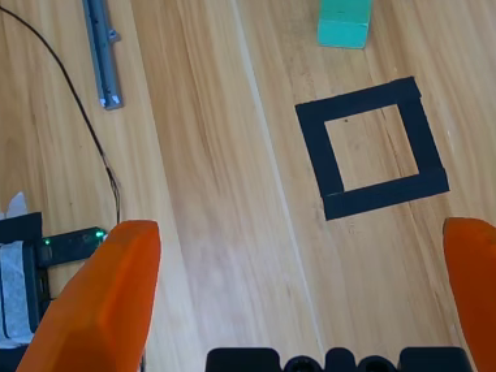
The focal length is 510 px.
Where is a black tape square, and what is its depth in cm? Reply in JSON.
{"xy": [341, 203], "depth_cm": 41.2}
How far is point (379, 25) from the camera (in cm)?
44.0
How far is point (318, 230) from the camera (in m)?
0.409
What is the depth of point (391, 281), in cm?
39.9
